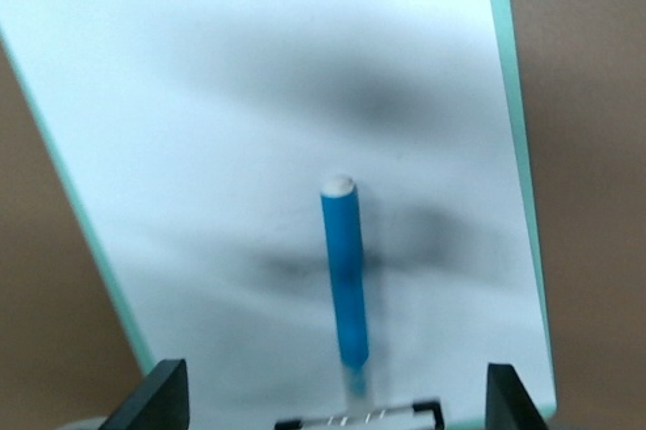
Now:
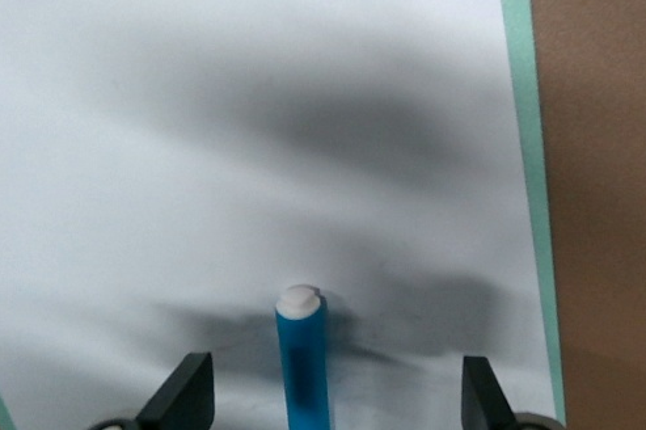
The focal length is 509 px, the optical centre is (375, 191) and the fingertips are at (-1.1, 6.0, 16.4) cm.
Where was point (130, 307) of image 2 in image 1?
[199, 220]
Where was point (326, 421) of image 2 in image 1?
[362, 296]
